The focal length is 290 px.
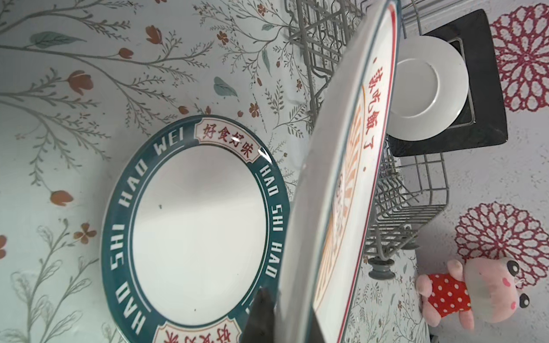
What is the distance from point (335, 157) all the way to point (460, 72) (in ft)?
1.578

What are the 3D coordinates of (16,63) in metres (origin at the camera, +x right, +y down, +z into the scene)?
(-0.152, -0.061, 0.174)

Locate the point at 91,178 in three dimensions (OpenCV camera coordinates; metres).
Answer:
(-0.119, 0.003, 0.200)

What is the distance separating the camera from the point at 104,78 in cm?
20.8

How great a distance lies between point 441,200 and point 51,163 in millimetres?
723

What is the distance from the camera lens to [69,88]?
192 mm

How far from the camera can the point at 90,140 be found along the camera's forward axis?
0.655 feet

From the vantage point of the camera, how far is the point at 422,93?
1.512 ft

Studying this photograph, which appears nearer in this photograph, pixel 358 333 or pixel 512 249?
pixel 358 333

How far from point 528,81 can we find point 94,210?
75.4cm

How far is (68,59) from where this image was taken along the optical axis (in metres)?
0.193

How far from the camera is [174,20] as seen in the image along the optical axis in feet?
0.823

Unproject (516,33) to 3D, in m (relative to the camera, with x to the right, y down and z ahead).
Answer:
(0.508, -0.270, 0.557)

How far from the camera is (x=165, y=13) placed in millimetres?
245

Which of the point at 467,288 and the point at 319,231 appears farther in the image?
the point at 467,288

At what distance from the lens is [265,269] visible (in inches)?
10.94

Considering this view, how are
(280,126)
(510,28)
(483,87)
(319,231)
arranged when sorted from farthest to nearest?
(510,28) > (483,87) > (280,126) > (319,231)

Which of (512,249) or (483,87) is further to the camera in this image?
(512,249)

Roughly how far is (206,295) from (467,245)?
648mm

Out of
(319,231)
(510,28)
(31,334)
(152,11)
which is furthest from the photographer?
(510,28)

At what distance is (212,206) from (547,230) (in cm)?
67.5

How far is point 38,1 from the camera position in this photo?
18.2 centimetres
